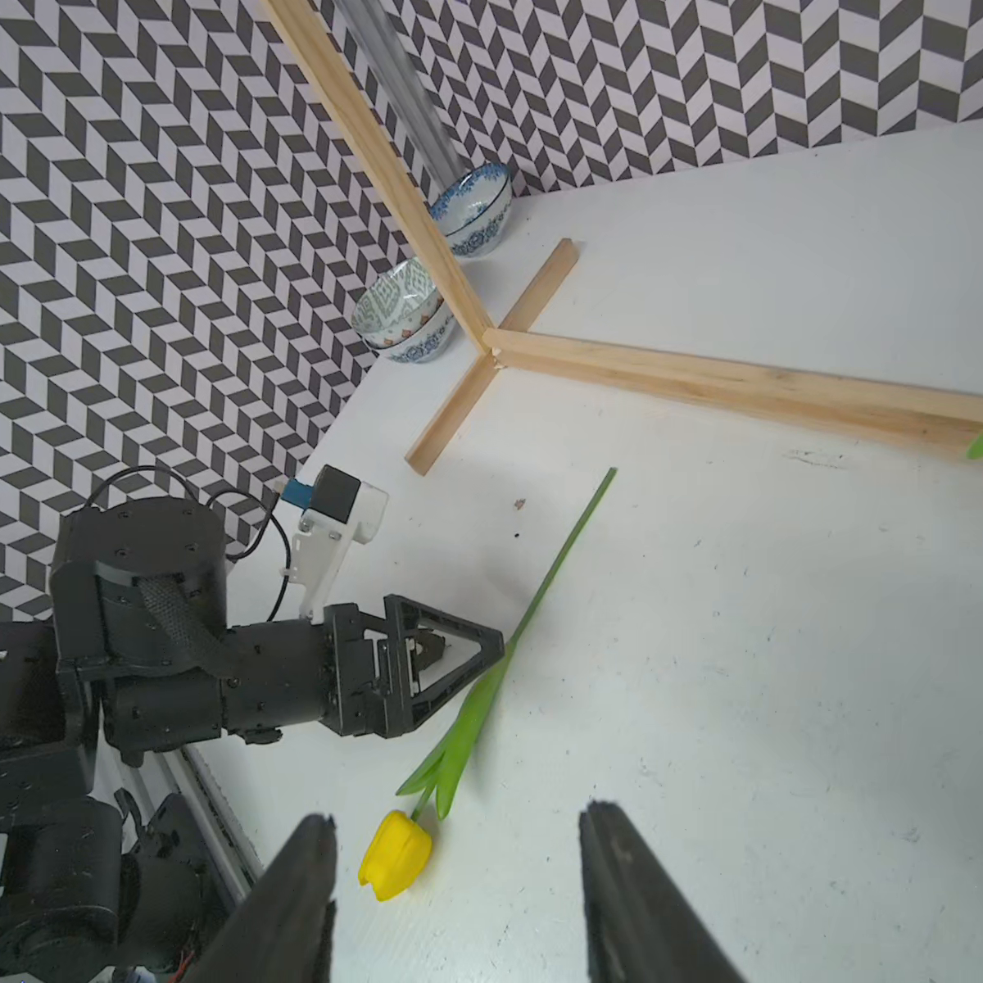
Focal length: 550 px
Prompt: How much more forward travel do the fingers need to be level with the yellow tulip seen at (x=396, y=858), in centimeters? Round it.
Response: 14 cm

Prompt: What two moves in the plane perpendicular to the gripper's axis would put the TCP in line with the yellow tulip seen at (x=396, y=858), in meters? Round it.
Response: 0.02 m left, 0.22 m down

